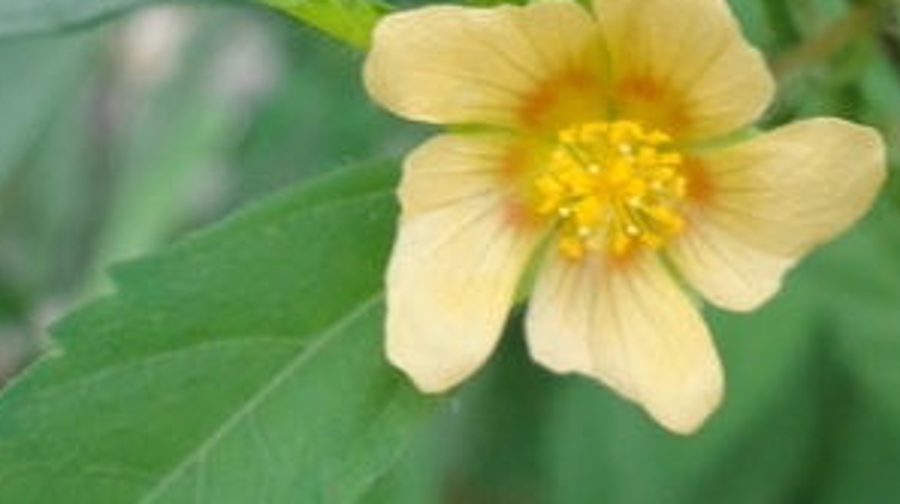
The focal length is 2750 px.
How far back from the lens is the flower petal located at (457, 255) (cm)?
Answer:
9.4 cm
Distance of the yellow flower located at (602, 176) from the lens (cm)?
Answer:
10.0 cm
